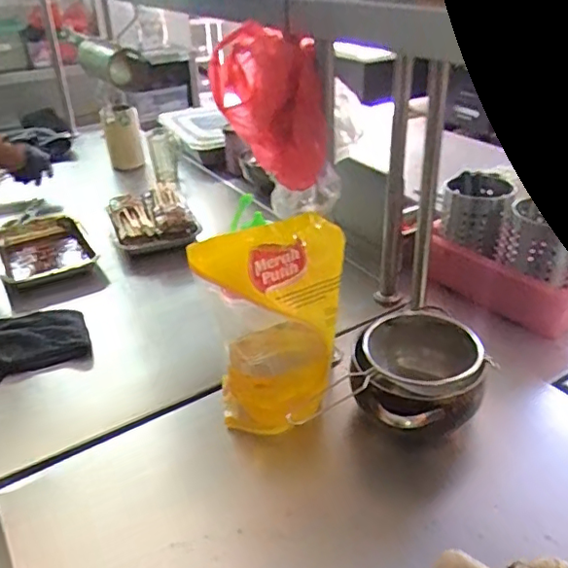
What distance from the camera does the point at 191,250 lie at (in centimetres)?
64.1

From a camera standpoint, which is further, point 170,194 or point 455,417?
point 170,194

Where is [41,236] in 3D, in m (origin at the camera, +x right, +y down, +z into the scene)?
(-0.556, -0.108, 1.288)

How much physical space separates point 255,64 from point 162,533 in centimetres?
55.5

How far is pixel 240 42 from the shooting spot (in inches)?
26.68

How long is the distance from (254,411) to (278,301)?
168 millimetres

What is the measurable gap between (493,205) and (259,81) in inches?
20.88

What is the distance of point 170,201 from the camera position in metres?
1.30

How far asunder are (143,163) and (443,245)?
1.12 metres

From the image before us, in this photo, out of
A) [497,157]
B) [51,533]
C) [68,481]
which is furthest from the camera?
[497,157]

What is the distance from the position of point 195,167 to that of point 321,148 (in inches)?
41.37

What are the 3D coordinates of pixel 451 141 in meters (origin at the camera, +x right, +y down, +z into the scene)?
(0.477, -0.405, 1.598)

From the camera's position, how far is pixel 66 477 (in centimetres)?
71.3

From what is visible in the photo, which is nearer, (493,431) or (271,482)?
(271,482)

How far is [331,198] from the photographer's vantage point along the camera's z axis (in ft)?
2.34

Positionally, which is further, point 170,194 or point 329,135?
point 170,194

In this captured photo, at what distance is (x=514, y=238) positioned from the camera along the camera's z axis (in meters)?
0.98

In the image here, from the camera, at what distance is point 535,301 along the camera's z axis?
94.4 centimetres

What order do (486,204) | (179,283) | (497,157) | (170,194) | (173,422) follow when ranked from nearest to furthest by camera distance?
(173,422) → (486,204) → (179,283) → (170,194) → (497,157)

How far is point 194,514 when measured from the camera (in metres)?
0.65

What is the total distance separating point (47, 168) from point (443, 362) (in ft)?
4.41

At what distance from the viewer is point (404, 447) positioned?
0.80 metres

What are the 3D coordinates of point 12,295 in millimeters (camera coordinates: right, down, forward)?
(-534, 22, 1104)
